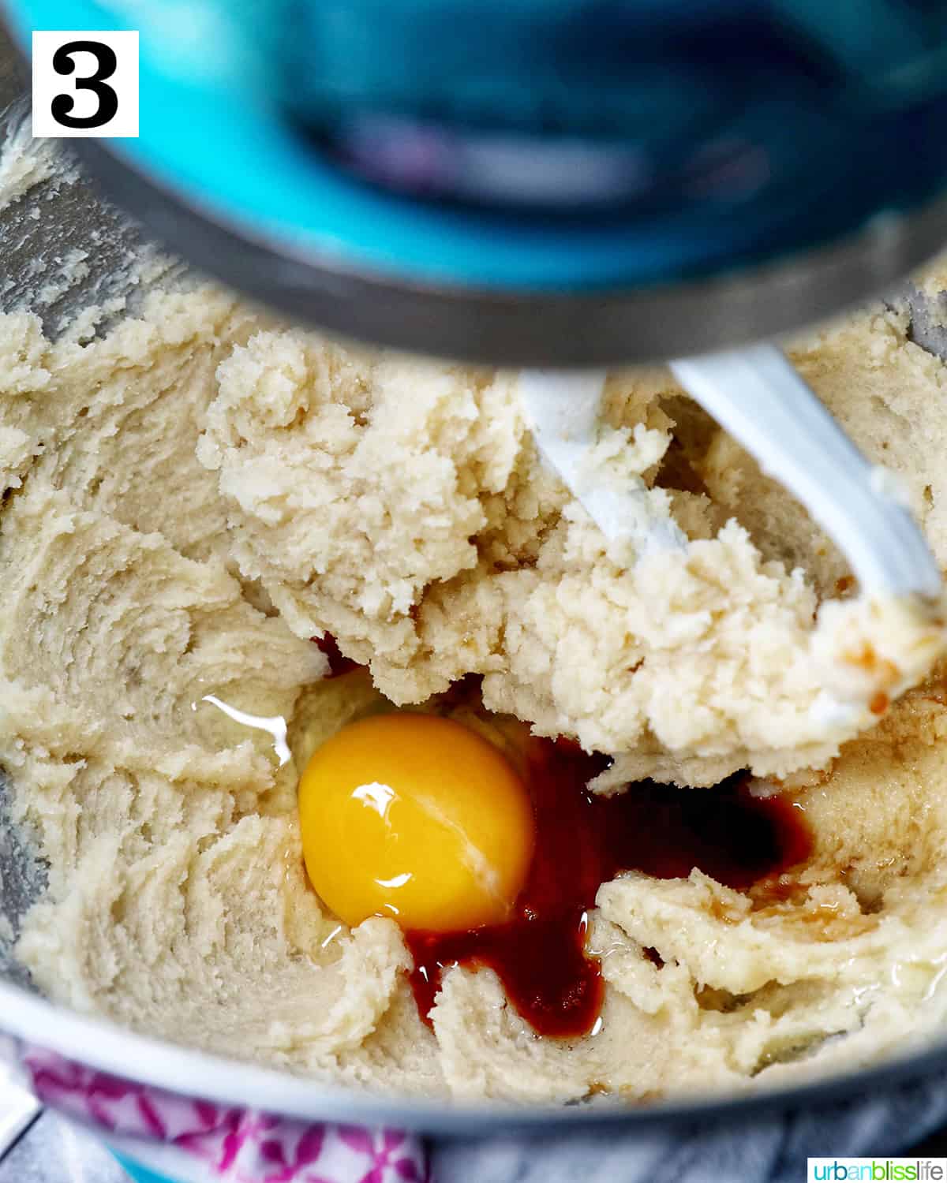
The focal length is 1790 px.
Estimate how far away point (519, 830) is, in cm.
28.3
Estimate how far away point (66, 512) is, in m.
0.273
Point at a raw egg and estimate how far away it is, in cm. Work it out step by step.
Pixel: (416, 825)
Edges: (302, 778), (527, 870)
Apparent span = sqrt((527 - 302)**2 + (870 - 778)**2) = 243 px
Physical span ~ 3.8 cm
Distance from the camera = focal length * physical span / apparent span = 1790 * 3.8 / 243 = 28.0 cm
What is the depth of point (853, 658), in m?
0.207
